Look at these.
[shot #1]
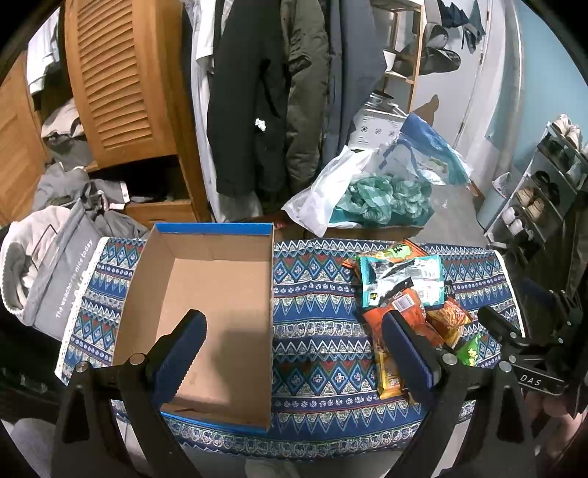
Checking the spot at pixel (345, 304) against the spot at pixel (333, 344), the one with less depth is the spot at pixel (333, 344).
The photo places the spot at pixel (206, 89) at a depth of 45.6 cm.
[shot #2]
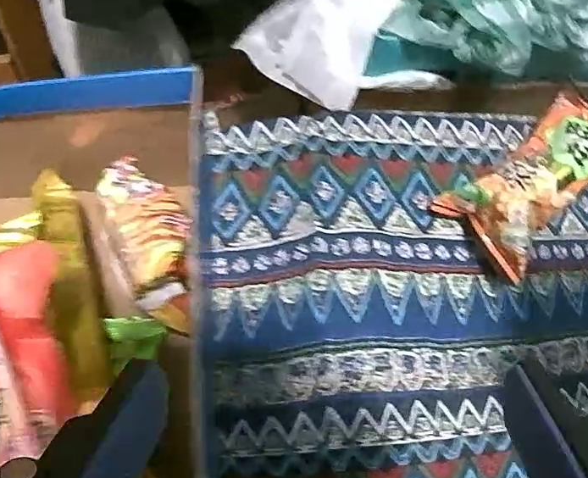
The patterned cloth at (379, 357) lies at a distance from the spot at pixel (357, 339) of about 1.6 cm.
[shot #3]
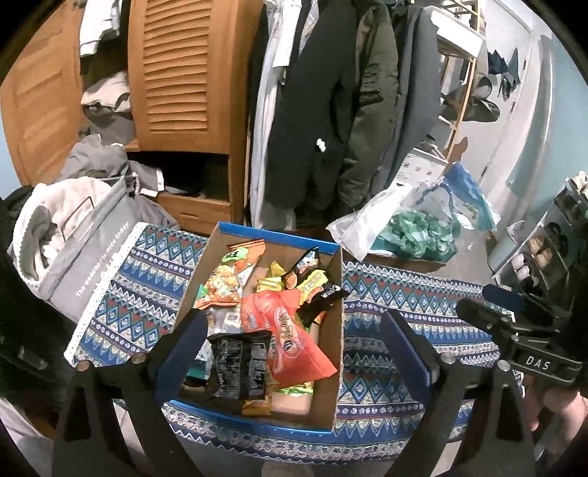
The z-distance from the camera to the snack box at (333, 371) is 24.0 cm.
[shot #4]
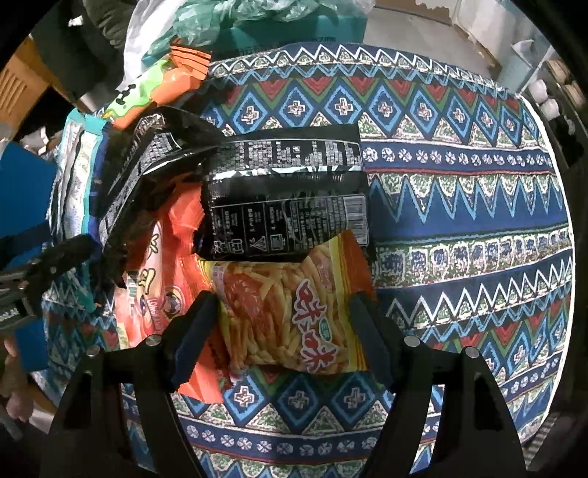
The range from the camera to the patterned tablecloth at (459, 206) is 12.8 cm.
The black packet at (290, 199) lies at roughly 12.1 cm from the camera.
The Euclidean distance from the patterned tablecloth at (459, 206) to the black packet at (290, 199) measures 12.5 cm.
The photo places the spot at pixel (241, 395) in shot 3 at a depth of 23.2 cm.
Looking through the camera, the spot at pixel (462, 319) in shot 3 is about 13.6 cm away.
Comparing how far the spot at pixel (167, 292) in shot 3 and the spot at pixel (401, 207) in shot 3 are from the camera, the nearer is the spot at pixel (167, 292) in shot 3.
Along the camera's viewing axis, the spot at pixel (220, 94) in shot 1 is 43.4 cm out.
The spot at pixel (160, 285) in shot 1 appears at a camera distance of 37.7 cm.
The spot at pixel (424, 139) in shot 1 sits 42.5 cm from the camera.
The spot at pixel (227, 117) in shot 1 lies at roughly 47.3 cm from the camera.
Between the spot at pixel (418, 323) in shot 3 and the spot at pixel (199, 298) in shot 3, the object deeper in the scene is the spot at pixel (418, 323) in shot 3.
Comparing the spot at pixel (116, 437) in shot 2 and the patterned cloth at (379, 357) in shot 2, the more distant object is the patterned cloth at (379, 357) in shot 2.
